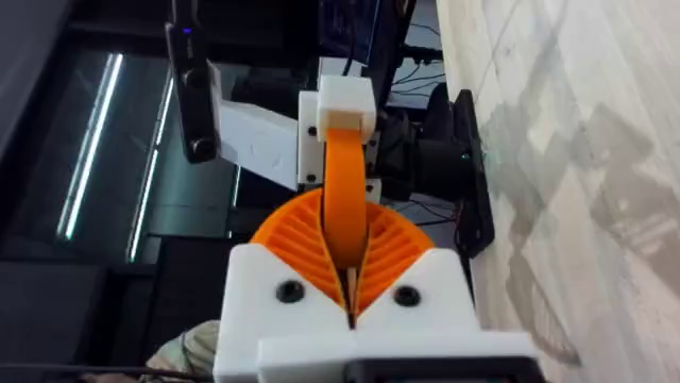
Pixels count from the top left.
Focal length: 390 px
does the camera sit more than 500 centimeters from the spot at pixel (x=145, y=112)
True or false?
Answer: False
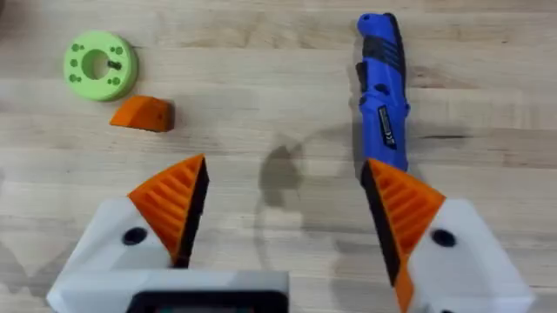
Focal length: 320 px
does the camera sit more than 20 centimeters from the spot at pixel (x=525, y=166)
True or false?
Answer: True
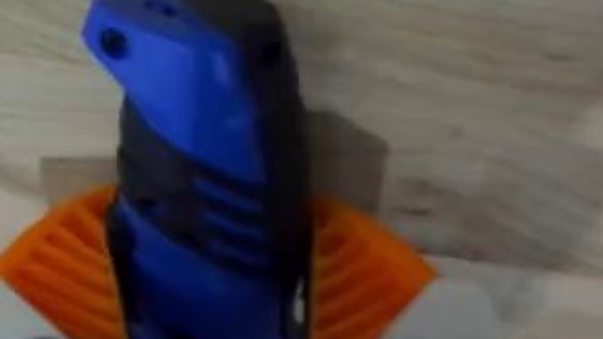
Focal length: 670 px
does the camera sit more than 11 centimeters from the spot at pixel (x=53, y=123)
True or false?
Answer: True
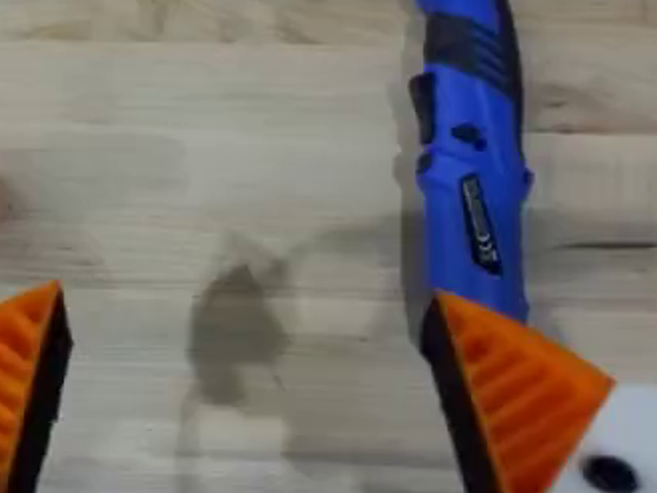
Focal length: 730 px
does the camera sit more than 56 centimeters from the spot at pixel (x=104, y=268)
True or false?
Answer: False
